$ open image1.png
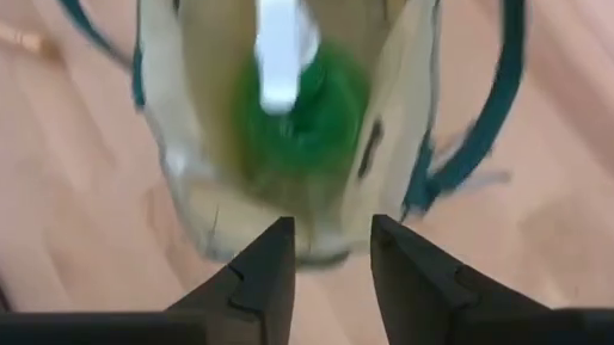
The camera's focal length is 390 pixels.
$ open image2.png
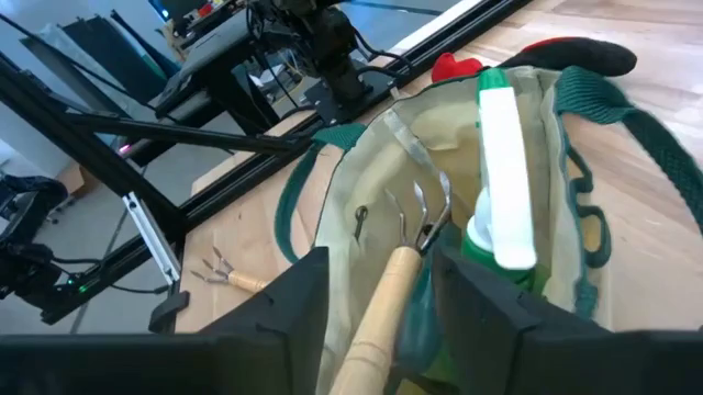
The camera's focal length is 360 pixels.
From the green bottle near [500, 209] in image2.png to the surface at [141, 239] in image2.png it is sixty-five centimetres.
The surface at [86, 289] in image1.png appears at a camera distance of thirty-one centimetres.
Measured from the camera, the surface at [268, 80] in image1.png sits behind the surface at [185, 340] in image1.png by ten centimetres.
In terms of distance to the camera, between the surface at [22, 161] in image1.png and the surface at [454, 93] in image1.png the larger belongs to the surface at [22, 161] in image1.png.
